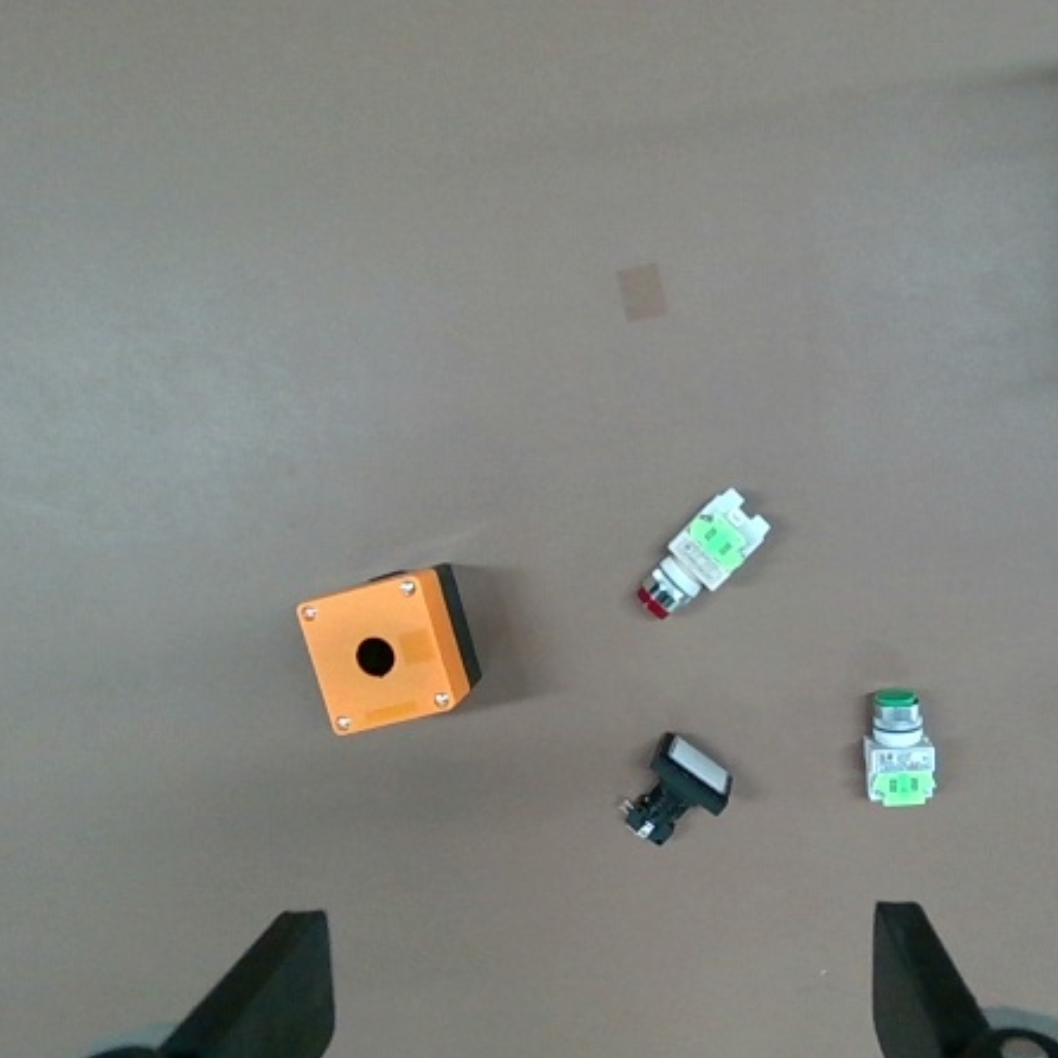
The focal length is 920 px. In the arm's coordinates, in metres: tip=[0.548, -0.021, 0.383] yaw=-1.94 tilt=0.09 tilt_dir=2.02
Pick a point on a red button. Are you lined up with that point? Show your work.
Red button: at (700, 553)
Where the gripper would land: (687, 592)
Offset right in the image: about 0.007 m
Offset up in the image: about 0.022 m
Image right, in the arm's axes = (cos(yaw), sin(yaw)) = (cos(-1.94), sin(-1.94)) = (-0.361, -0.933)
Image up, in the arm's axes = (-sin(yaw), cos(yaw)) = (0.933, -0.361)
Move = offset right * image right + offset up * image up = 0.007 * (-0.361, -0.933) + 0.022 * (0.933, -0.361) = (0.018, -0.014) m
New position = tip + move = (0.548, -0.021) + (0.018, -0.014) = (0.566, -0.035) m
Length of the move = sqrt(0.018^2 + (-0.014)^2) = 0.023 m
Lined up (within 0.02 m)? 0.023 >= 0.02, so no
